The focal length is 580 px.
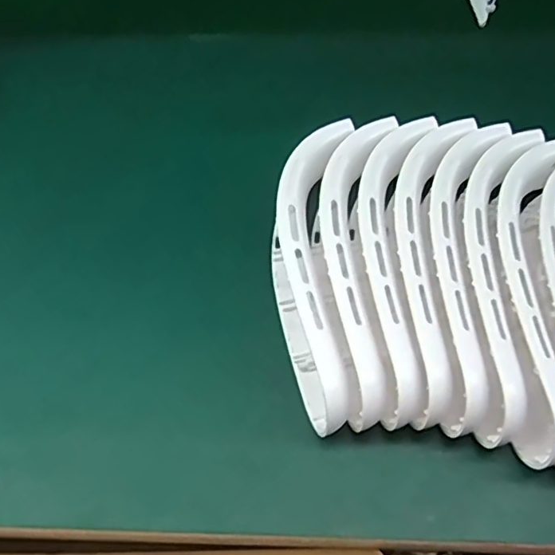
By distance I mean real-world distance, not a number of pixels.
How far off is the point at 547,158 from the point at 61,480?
0.348 metres

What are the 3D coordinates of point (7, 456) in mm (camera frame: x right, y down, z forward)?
(-150, 100, 335)

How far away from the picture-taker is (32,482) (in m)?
0.326

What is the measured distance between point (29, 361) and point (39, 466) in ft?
0.220

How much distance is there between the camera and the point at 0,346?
372mm

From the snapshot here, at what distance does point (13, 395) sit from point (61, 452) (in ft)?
0.163

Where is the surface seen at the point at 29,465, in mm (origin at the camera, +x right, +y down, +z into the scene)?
(-137, 104, 331)

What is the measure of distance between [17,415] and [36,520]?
6.3cm

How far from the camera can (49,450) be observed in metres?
0.335

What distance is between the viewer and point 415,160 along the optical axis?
371mm

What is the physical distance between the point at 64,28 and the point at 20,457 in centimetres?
51.4

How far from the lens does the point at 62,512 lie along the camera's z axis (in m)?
0.317

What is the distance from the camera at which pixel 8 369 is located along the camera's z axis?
0.365m

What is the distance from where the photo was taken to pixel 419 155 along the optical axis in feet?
1.213

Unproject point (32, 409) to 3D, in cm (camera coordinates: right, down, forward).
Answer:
(-14.3, 7.7, 34.9)

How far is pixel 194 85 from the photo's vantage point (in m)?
0.450

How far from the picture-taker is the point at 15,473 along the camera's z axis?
0.329m

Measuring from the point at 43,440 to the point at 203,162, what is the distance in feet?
0.681
